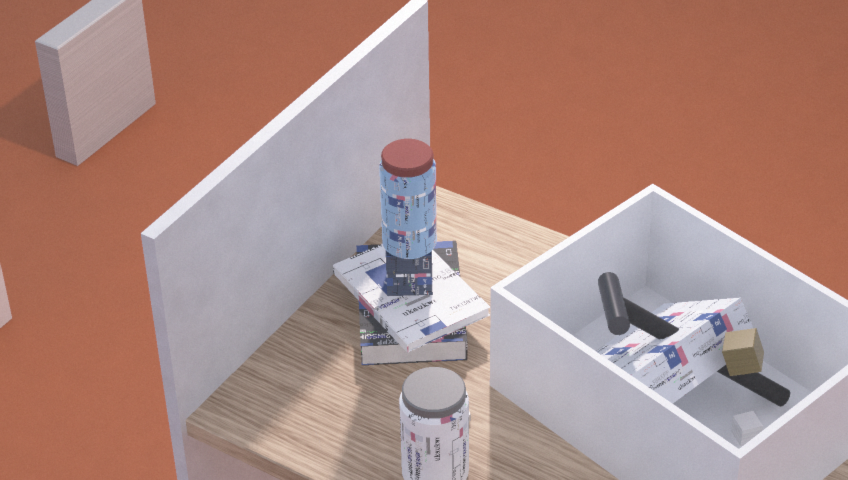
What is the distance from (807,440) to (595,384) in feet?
0.845

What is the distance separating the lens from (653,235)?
2.489m

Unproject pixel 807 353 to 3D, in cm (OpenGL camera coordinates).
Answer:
(48.9, -14.5, -236.1)

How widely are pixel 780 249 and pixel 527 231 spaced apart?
1.361 m

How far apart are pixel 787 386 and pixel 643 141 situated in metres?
1.816

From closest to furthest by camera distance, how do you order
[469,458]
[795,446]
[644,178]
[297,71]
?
[795,446], [469,458], [644,178], [297,71]

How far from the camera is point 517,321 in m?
2.292

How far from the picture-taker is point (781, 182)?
4045mm

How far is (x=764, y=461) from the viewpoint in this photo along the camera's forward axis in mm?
2127

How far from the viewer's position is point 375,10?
459.5cm

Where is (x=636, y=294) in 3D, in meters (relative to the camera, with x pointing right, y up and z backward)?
(0.291, -0.075, -2.539)

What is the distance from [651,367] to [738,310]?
0.159 m

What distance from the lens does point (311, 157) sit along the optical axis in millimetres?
2421

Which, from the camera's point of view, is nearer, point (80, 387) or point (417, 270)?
point (417, 270)

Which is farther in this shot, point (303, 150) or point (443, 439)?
point (303, 150)

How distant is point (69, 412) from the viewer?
3540 mm

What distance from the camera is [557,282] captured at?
2388 mm
